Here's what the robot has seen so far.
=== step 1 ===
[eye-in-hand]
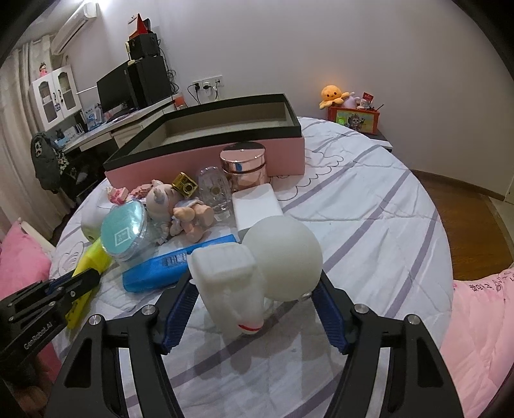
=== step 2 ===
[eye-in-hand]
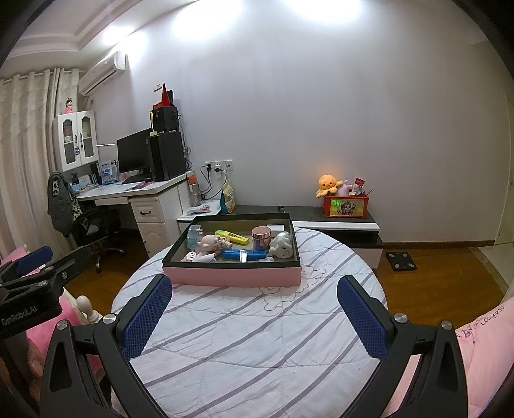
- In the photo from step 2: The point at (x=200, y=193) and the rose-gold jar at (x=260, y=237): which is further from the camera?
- the point at (x=200, y=193)
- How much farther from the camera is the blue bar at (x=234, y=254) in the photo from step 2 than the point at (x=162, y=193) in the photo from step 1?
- 11 inches
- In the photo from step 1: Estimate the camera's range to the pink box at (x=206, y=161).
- ~8 inches
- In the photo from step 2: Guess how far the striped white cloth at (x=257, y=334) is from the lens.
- ~10 inches
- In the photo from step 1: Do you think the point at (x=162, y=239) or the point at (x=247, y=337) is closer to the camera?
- the point at (x=247, y=337)
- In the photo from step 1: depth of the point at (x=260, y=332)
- ~4 inches
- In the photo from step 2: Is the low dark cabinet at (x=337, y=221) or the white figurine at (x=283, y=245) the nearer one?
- the white figurine
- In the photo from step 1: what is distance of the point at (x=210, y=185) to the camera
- ~7 inches
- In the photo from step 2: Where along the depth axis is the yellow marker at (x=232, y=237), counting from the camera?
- ~20 inches
